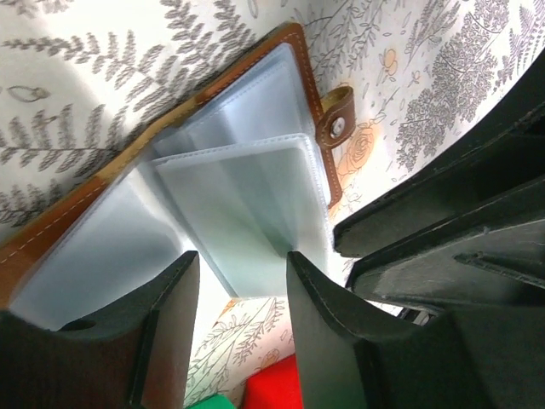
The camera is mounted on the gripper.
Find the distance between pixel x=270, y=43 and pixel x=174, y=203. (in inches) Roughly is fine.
3
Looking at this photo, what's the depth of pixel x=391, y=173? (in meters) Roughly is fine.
0.26
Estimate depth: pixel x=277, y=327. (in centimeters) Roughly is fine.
24
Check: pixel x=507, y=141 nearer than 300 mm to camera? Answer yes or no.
yes
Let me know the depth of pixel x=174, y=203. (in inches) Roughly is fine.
5
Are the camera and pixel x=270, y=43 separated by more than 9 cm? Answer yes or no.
yes
